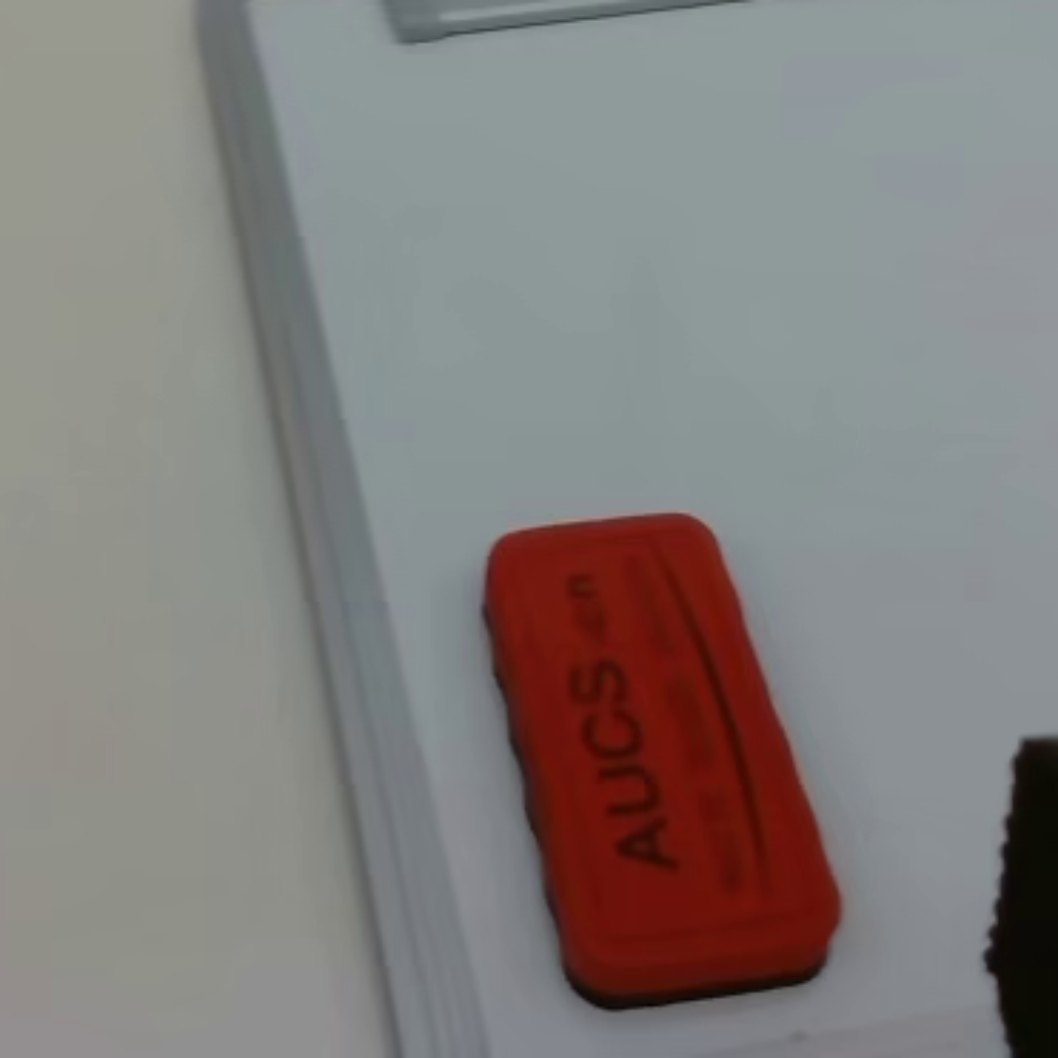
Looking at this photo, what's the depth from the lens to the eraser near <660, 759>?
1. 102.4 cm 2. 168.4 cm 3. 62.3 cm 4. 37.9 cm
4. 37.9 cm
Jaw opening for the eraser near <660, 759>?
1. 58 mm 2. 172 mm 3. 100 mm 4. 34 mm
1. 58 mm
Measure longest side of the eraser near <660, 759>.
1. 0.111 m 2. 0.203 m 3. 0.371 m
1. 0.111 m
